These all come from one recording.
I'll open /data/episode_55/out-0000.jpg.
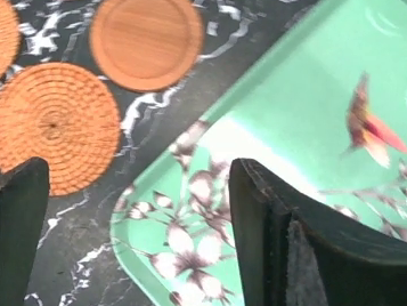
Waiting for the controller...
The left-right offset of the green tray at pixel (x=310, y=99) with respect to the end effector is 12.6 cm right.
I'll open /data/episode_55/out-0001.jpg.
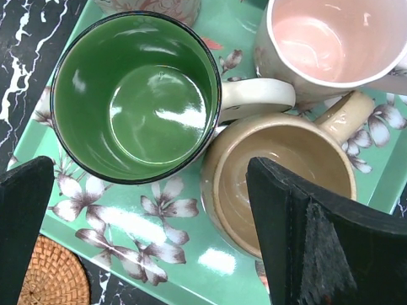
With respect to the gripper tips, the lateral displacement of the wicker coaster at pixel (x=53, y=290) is 9.5 cm left.
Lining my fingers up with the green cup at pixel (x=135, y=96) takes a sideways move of 1.7 cm left.
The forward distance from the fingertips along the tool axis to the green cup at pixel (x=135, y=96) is 12.2 cm.
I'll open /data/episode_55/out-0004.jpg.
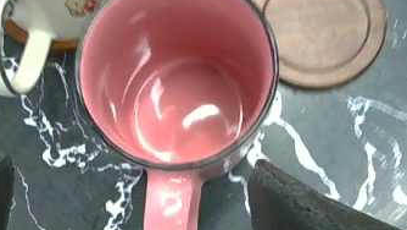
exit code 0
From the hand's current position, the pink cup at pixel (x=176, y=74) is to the right.
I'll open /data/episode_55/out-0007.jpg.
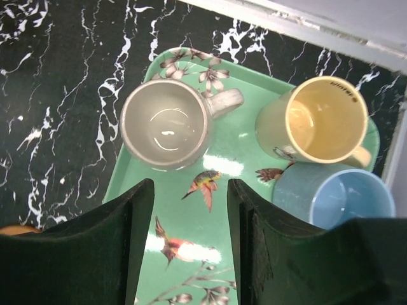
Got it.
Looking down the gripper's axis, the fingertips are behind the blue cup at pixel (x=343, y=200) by 7.4 cm.
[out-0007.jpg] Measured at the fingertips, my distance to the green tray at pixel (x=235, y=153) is 17.7 cm.
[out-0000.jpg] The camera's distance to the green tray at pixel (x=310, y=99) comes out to 35.0 cm.
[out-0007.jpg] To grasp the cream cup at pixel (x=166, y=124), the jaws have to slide left.
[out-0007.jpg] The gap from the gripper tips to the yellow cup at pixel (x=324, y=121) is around 21.6 cm.
